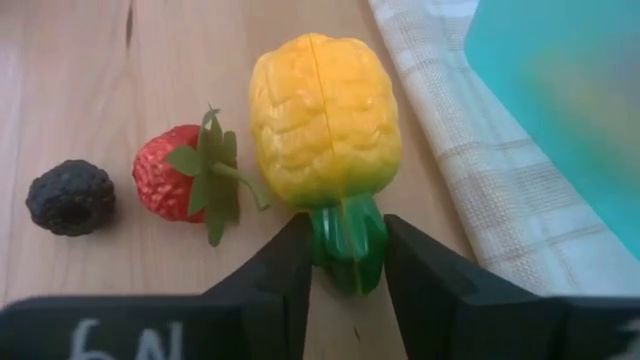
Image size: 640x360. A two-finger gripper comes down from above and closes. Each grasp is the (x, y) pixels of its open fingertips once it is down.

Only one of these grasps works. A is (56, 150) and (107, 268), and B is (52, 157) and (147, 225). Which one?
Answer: A

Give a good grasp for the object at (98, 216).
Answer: [[57, 162], [115, 248]]

